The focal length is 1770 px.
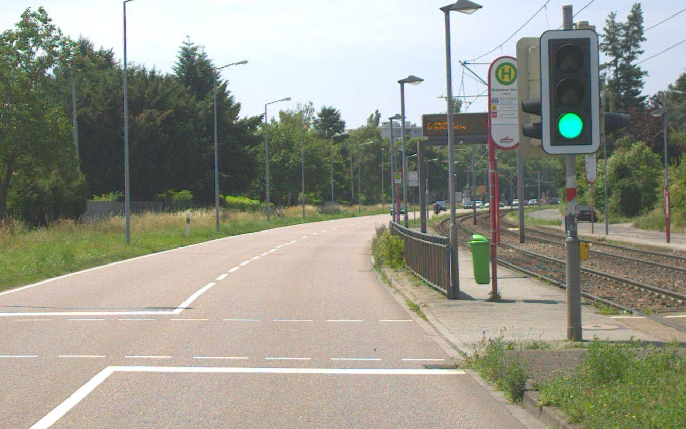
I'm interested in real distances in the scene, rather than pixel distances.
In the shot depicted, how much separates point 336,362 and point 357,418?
4.67 meters

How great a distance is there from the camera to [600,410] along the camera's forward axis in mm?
11718

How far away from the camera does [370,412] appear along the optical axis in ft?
43.0

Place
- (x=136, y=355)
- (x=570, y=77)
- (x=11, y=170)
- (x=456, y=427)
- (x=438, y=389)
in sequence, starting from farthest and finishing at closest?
(x=11, y=170)
(x=570, y=77)
(x=136, y=355)
(x=438, y=389)
(x=456, y=427)

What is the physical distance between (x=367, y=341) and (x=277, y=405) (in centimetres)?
641

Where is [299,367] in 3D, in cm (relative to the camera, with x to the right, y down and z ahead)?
(-42, 145, 1674)

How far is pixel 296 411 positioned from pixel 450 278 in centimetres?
1672

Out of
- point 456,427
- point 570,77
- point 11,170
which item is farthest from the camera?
point 11,170

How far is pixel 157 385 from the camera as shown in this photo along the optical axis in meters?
15.0

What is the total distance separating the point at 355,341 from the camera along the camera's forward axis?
20010 millimetres

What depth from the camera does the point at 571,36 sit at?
63.8 ft

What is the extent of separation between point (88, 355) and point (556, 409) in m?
6.65

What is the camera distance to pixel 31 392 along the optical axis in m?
14.3

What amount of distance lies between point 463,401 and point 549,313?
10309 mm

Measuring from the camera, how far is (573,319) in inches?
918

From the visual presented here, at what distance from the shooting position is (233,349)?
18876 millimetres

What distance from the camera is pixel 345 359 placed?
17.8m

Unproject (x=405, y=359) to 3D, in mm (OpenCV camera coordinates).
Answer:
(630, 1453, 17831)

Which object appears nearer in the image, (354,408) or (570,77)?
(354,408)

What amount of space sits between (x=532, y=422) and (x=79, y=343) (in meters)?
7.94

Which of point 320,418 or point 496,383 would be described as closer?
point 320,418

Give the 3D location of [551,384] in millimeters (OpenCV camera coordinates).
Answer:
(1626, 1317, 13824)

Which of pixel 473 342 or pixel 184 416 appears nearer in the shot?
pixel 184 416
